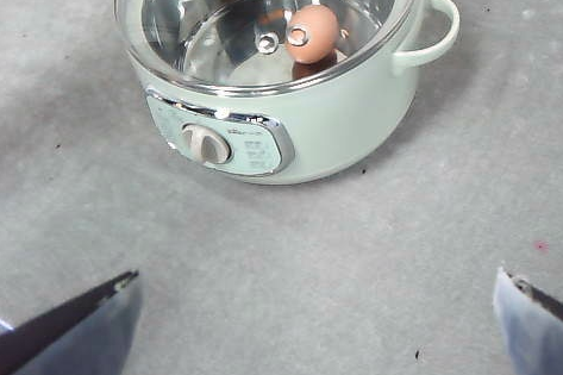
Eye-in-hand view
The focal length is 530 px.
After mirroring the image left-to-right, would the lid sit to the left or right of the egg near x=316, y=32?
Right.
Going straight to the lid from the egg near x=316, y=32, does the wrist move toward the image's left or right side?
Left.
